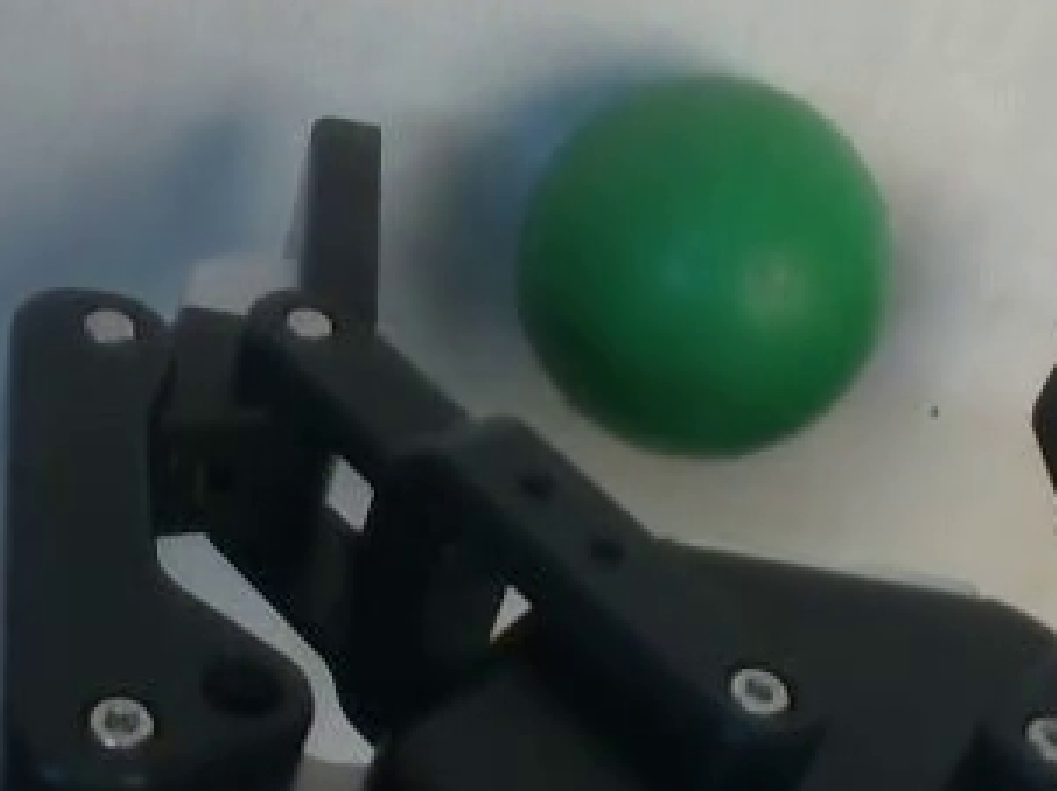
Operator: Is the ball at 698,260 more than 5.4 centimetres in width? Answer yes or no.
Robot: no
Operator: distance camera the ball at 698,260
Measure in cm. Roughly is fine. Leave out the unit.
Robot: 23
